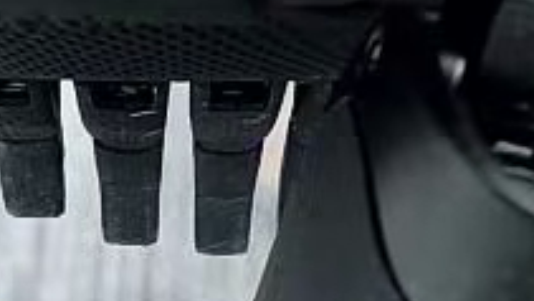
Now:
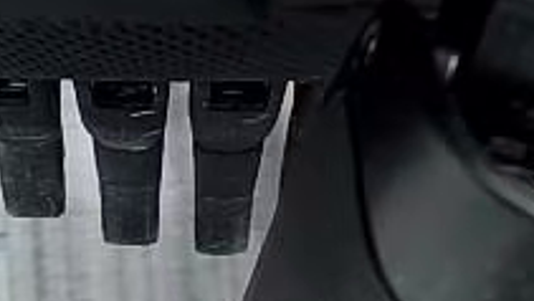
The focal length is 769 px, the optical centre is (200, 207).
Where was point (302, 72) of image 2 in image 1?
on the gripper
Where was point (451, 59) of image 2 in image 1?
on the gripper
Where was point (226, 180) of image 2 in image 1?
on the gripper
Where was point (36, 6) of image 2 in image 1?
on the gripper
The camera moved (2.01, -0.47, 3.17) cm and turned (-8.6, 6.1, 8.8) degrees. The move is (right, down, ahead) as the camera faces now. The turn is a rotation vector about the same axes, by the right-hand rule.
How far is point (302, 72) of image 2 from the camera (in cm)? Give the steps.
Match in image 1: it moves with the camera, so can't triangulate
Estimated depth ≈ 9.0 cm
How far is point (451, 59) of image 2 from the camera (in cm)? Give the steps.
Match in image 1: it moves with the camera, so can't triangulate
Estimated depth ≈ 5.9 cm
